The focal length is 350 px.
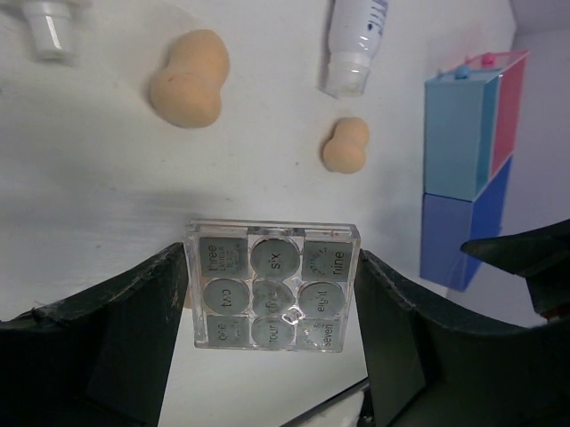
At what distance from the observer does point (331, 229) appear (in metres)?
0.140

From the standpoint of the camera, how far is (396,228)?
492mm

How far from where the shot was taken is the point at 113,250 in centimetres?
20.3

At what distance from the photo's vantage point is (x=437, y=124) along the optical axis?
0.461 metres

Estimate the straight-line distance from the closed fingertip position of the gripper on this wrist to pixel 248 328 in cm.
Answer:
3.5

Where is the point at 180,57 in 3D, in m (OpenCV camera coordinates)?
(-0.055, -0.084, 0.184)

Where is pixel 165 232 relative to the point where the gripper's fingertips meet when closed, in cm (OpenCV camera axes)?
(-7.1, -0.6, 7.6)

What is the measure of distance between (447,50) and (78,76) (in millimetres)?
490

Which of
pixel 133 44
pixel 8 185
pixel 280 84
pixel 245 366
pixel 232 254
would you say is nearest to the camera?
pixel 232 254

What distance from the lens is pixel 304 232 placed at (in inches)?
5.36

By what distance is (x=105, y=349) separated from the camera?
8.0 centimetres

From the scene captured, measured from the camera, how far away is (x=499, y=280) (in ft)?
2.469

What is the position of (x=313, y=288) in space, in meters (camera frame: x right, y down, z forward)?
(0.012, 0.030, 0.146)

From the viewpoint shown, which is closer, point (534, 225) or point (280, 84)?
point (280, 84)

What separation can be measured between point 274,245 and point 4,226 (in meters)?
0.130

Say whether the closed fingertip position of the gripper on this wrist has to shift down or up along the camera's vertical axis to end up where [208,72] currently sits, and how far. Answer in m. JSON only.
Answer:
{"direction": "up", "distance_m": 0.094}

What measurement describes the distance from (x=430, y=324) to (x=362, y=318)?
0.062 m

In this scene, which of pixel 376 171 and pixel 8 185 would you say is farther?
pixel 376 171

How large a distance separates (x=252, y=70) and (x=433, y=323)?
0.736 feet

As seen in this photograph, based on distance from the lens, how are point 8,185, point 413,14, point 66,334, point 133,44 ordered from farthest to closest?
point 413,14 → point 133,44 → point 8,185 → point 66,334

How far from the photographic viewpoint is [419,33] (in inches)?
16.53

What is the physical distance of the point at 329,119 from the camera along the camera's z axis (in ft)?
1.066

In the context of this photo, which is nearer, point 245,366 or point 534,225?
point 245,366

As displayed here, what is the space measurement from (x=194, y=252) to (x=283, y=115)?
17.7cm

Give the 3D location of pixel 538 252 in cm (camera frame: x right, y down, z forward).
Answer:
(22.5, 3.2, 30.8)

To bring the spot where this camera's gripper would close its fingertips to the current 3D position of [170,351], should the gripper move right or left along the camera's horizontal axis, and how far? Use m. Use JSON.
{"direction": "left", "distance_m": 0.035}
